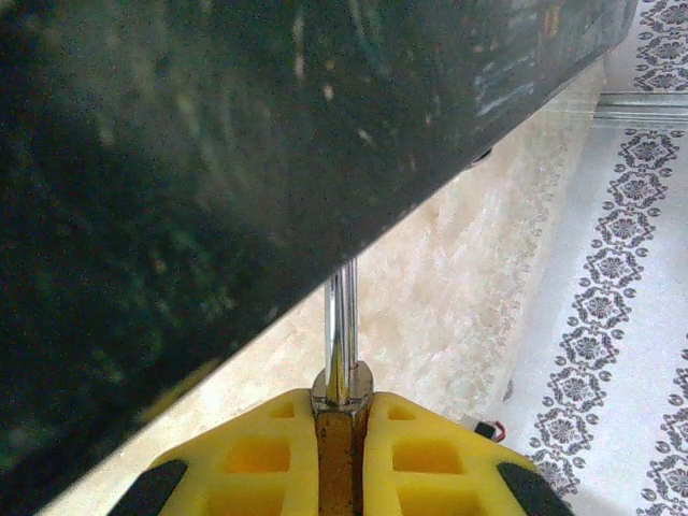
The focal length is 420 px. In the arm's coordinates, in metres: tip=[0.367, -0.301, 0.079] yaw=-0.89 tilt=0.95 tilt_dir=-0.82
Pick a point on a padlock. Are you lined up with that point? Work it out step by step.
Padlock: pixel (342, 390)
Going straight down, the gripper lands at: (173, 327)
Error right in the image: about -0.004 m
Error up in the image: about 0.011 m (measured parallel to the ground, though from here the point appears below the landing spot)
Image right, in the arm's axes = (cos(yaw), sin(yaw)) = (cos(-0.89), sin(-0.89)) = (0.629, -0.777)
Image up, in the arm's axes = (-sin(yaw), cos(yaw)) = (0.777, 0.629)
Move = error right * image right + error up * image up = -0.004 * (0.629, -0.777) + 0.011 * (0.777, 0.629) = (0.006, 0.010) m
Goal = tip + move = (0.367, -0.301) + (0.006, 0.010) = (0.373, -0.291) m
Distance to move = sqrt(0.006^2 + 0.010^2) = 0.012 m
Lined up (within 0.02 m)? 0.012 < 0.02, so yes
